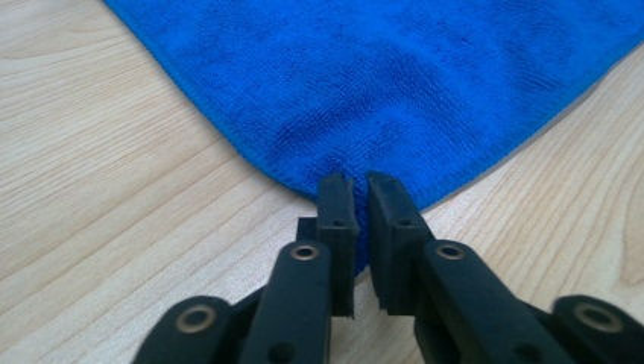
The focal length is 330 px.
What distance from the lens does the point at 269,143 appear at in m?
0.121

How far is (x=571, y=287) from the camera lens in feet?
0.346

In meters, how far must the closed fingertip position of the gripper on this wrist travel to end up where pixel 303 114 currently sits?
0.036

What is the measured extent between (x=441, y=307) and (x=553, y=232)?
0.080 m

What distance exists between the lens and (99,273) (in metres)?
0.106

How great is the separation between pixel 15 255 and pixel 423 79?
0.522 feet

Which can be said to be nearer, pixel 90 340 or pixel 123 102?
pixel 90 340

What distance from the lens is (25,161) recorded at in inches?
4.92

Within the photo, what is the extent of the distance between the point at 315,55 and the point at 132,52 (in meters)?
0.086

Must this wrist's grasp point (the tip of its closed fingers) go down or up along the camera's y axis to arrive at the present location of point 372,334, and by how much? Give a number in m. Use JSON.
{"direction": "down", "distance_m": 0.038}

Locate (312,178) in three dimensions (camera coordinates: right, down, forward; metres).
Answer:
(-0.003, -0.001, 0.104)

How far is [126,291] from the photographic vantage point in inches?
4.06

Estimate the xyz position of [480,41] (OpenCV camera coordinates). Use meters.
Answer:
(0.076, -0.067, 0.157)

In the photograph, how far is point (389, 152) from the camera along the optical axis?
11.2 cm

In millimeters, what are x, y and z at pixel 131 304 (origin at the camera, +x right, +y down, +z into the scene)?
(-59, 38, 102)

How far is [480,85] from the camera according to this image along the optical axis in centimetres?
14.4

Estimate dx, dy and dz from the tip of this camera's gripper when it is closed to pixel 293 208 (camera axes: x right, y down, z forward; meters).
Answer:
(-0.020, 0.002, 0.003)

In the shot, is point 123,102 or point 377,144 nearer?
point 377,144

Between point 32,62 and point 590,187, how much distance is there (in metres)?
0.241

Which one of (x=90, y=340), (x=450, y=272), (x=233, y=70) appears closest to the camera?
(x=450, y=272)

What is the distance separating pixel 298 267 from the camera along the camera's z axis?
2.61 inches

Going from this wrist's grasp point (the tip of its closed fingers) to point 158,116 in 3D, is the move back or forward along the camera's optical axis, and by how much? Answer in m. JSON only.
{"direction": "forward", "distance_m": 0.023}

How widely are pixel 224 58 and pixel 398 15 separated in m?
0.088

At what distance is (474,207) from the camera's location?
0.390 ft

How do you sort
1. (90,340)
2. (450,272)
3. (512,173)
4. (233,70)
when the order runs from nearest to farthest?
(450,272), (90,340), (512,173), (233,70)

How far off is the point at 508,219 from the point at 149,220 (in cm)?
12.6

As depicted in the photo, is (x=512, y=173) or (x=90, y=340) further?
(x=512, y=173)
